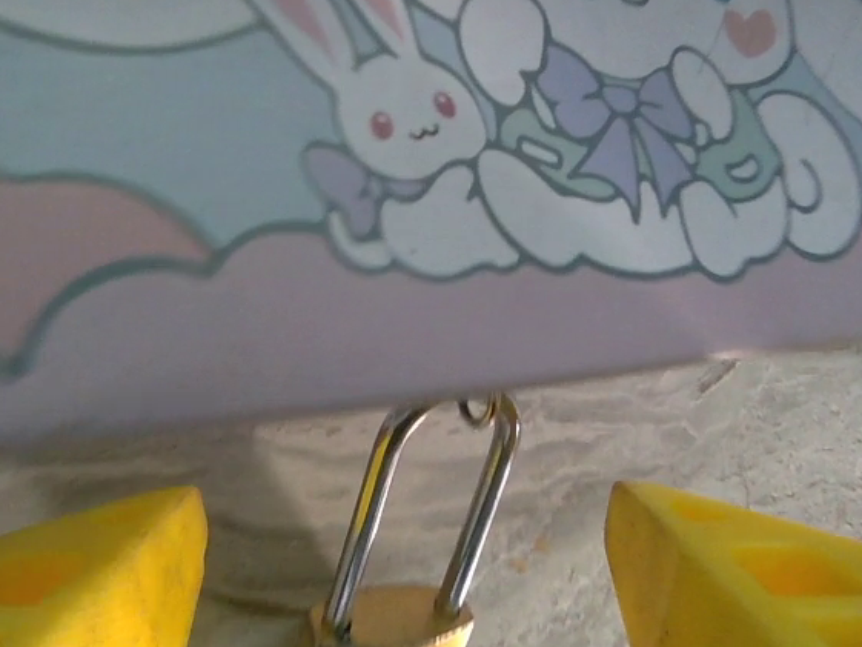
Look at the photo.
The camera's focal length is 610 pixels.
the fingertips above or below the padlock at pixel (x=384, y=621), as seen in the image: Above.
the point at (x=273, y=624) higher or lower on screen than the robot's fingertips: Lower.
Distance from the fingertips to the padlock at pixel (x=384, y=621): 23 mm.
